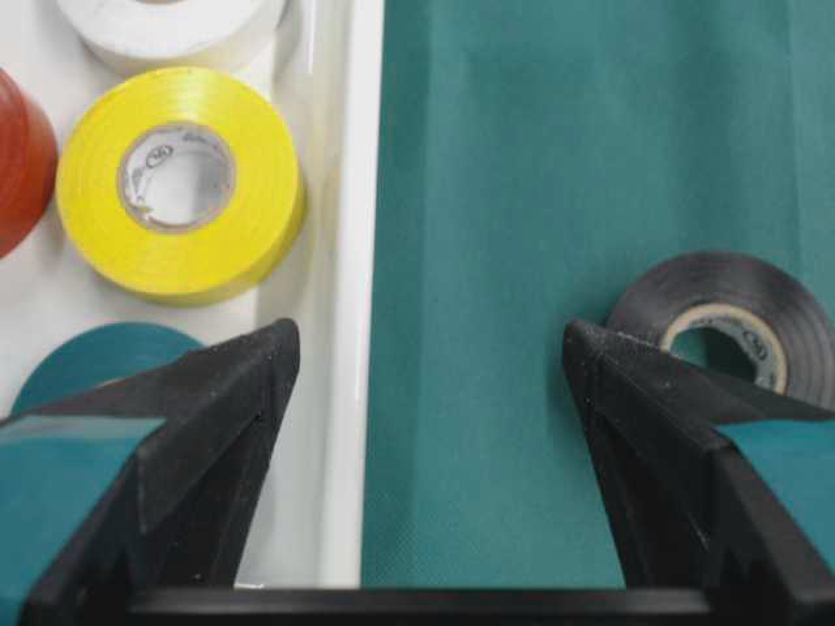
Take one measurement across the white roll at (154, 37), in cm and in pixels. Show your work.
Actual size ≈ 6.1 cm
Endpoints: (81, 37), (270, 37)
Size in the image = 270 − 81 = 189 px
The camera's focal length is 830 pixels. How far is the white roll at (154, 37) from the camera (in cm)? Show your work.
Distance = focal length × actual size ÷ size in the image = 830 × 6.1 ÷ 189 = 26.8 cm
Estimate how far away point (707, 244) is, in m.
0.27
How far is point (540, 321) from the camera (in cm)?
26.3
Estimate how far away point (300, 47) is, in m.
0.29
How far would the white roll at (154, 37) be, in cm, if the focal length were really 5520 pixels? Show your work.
Distance = focal length × actual size ÷ size in the image = 5520 × 6.1 ÷ 189 = 178.2 cm
